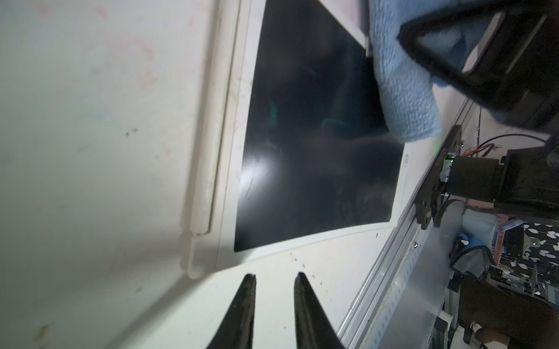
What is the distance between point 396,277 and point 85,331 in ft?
1.09

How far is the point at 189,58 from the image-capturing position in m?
0.08

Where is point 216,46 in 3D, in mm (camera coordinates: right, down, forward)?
(-27, -53, 87)

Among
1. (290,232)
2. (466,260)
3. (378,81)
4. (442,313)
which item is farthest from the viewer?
(442,313)

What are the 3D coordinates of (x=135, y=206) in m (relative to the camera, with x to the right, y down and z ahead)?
(-0.056, 0.013, 0.078)

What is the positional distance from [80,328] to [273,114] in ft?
0.39

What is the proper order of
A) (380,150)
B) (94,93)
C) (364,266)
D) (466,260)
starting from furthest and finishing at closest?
(466,260)
(364,266)
(380,150)
(94,93)

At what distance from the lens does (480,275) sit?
2.036 feet

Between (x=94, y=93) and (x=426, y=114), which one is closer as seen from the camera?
(x=94, y=93)

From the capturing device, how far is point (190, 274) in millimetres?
96

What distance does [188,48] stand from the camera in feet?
0.27

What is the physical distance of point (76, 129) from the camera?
6.5 centimetres

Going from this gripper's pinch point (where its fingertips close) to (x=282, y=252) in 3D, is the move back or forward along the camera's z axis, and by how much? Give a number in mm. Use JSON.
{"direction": "forward", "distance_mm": 39}

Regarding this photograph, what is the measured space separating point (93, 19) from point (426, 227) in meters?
0.42

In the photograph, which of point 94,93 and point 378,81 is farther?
point 378,81

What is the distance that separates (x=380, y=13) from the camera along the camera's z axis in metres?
0.14

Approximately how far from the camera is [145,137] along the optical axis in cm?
7.7

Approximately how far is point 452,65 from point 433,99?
0.076 ft

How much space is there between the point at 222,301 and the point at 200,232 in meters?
0.04

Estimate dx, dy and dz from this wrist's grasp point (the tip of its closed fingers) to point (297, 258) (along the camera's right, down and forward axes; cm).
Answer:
(1.6, 0.9, 4.9)

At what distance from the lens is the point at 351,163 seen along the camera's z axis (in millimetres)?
167

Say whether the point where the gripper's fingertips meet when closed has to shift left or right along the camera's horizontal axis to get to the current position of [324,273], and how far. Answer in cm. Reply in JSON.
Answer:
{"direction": "right", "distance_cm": 4.2}

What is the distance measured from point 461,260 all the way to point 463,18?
662 mm

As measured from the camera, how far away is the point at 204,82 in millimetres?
87

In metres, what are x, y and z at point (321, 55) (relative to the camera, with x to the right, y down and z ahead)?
(0.029, -0.070, 0.126)

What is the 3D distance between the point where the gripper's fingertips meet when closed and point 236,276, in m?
0.03

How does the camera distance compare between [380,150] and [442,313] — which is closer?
[380,150]
